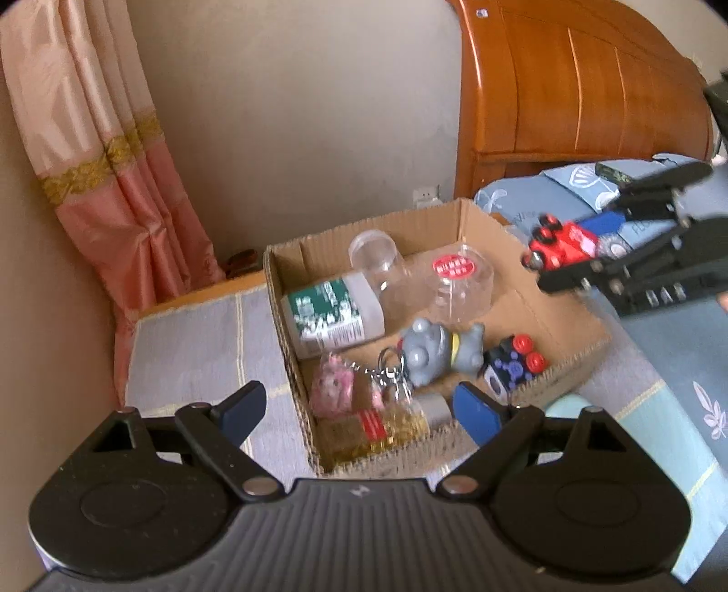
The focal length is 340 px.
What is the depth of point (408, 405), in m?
0.238
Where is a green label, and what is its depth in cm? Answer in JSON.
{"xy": [332, 314], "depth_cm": 29.0}
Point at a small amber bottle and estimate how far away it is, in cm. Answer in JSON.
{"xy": [382, 424], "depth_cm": 22.3}
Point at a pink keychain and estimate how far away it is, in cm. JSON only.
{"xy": [332, 383], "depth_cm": 26.3}
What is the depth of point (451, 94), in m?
0.776
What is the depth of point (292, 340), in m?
0.282
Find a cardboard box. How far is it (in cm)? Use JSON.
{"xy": [283, 319], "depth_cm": 28.7}
